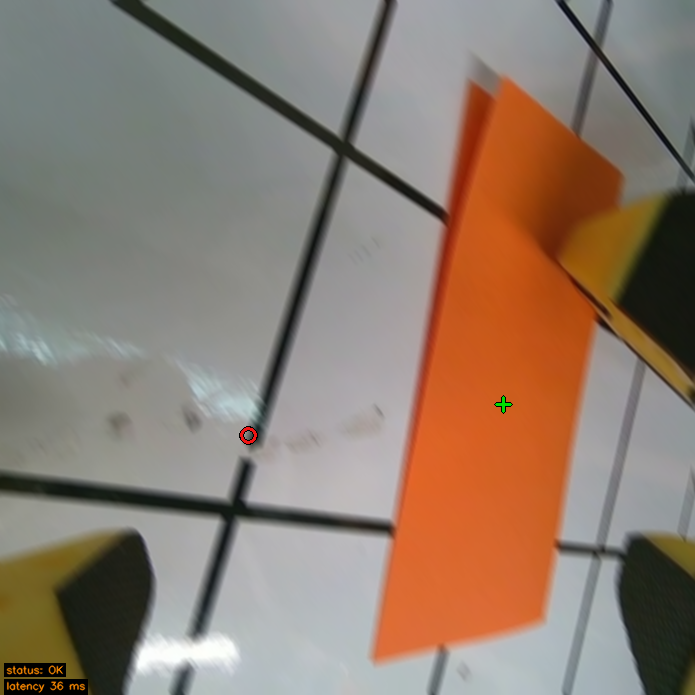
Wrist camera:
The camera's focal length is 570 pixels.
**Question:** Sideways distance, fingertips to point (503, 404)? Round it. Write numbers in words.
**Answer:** right four centimetres

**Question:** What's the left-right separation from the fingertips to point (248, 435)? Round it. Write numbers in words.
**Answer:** left three centimetres

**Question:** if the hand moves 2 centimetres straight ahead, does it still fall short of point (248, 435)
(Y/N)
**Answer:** Y

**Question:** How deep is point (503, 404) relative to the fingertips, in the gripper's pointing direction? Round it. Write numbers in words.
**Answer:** eleven centimetres

